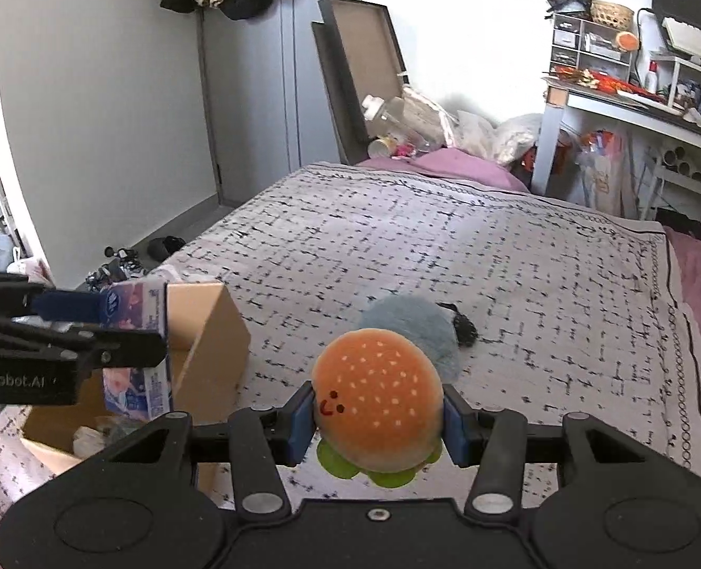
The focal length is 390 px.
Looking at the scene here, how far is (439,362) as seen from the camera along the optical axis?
0.318m

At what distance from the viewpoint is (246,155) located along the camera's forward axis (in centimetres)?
164.5

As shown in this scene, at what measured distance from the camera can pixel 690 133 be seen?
499mm

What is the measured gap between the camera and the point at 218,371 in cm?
32.4

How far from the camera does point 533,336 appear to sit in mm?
391

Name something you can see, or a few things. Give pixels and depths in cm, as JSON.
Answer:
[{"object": "bed", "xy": [525, 276], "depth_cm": 47.9}, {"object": "open cardboard box", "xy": [210, 339], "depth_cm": 31.5}, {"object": "burger plush", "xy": [378, 402], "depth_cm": 11.8}]

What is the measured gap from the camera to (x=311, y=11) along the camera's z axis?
114.9cm

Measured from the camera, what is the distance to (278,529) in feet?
0.165

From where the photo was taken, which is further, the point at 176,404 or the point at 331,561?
the point at 176,404

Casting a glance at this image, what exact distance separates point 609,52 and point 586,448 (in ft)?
3.568

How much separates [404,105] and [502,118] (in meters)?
0.367

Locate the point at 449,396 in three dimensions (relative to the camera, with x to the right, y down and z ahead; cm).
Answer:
(3.1, 3.6, 11.9)

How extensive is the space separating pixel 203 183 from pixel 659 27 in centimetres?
189.1

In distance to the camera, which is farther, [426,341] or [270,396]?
[270,396]

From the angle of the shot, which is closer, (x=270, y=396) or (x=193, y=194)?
(x=270, y=396)

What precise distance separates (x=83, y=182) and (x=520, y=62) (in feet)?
5.002

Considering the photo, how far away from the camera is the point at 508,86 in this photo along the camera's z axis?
1.017 metres

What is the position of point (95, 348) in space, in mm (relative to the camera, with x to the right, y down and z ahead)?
(-103, 25, 133)
